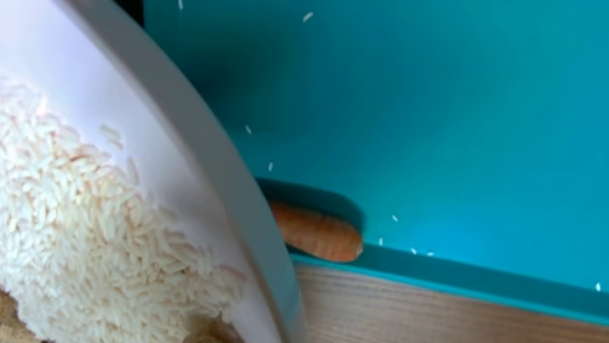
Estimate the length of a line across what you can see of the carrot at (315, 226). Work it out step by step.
Actual span ≈ 2.5 cm
Edge pixels: (308, 251), (320, 213)
Apparent span = √((320 - 308)² + (251 - 213)²) = 40 px
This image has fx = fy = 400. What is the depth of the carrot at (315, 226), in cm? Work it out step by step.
Depth = focal length · actual span / apparent span = 400 · 2.5 / 40 = 25.0 cm
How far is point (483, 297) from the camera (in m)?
0.258
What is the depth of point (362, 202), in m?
0.258
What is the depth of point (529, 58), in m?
0.205
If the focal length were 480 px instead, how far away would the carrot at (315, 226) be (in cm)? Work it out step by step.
Depth = focal length · actual span / apparent span = 480 · 2.5 / 40 = 30.0 cm
